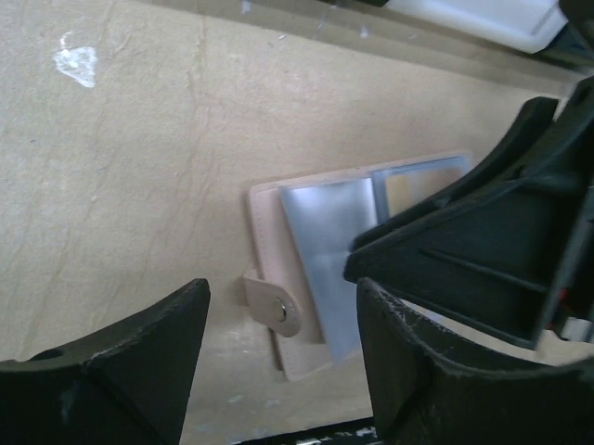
Prompt: Tell me if the surface at (102,170) is nearer to the camera than 20 centimeters.
Response: yep

Prompt: Assess if the surface at (315,23) is at a larger distance from the camera than the surface at (20,90).
Response: yep

Prompt: How far does the surface at (20,90) sit from the surface at (186,351)?
Response: 12.8 centimeters

Prompt: Work out how far the surface at (282,94) is from the camera's viewpoint.
Response: 19.2 centimeters

